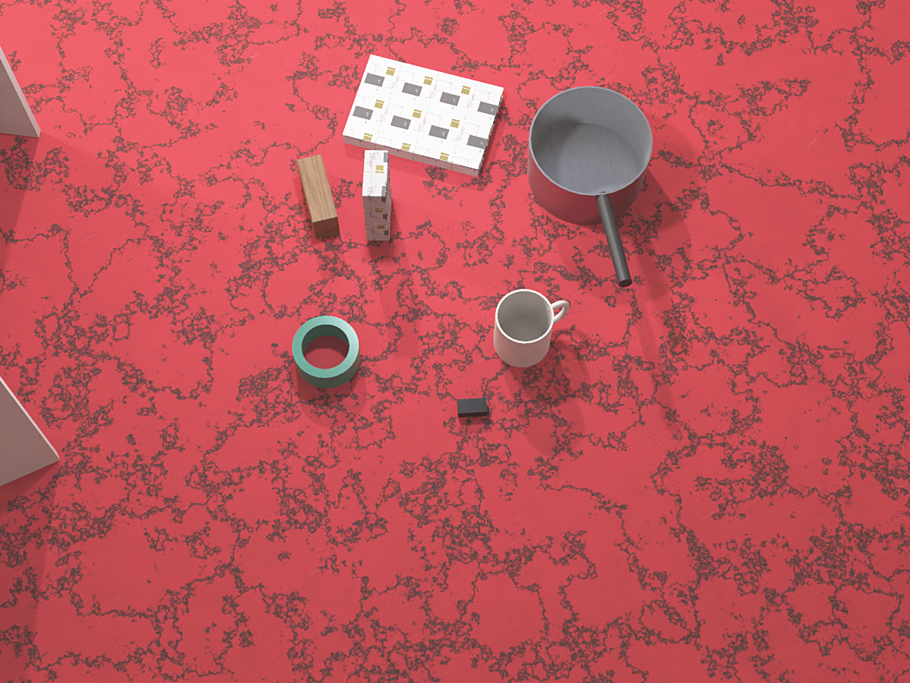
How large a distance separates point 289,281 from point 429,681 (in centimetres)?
68.8

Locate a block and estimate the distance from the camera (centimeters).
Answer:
[318, 196], 257.8 centimeters

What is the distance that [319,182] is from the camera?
2587mm

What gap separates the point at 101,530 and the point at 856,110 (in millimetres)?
1437

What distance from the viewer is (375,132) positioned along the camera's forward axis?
8.733ft

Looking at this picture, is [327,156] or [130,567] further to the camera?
[327,156]

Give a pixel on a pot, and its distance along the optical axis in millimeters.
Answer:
(590, 161), 2671 millimeters

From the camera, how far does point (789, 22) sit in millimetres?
2779

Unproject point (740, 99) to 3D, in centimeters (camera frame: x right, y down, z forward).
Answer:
(49.0, -41.5, 272.1)

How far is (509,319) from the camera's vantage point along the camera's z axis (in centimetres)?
256.4

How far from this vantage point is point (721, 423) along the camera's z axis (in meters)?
2.505

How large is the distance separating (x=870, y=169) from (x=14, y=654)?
1.585 m

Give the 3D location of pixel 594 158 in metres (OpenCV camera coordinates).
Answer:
(0.235, -0.308, 2.673)

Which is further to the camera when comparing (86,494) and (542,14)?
(542,14)

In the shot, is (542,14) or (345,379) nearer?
(345,379)

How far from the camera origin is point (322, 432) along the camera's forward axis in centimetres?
249.5

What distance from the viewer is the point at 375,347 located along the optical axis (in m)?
2.549

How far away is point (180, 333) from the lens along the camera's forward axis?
255.6 centimetres

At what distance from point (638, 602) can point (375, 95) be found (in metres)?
0.953
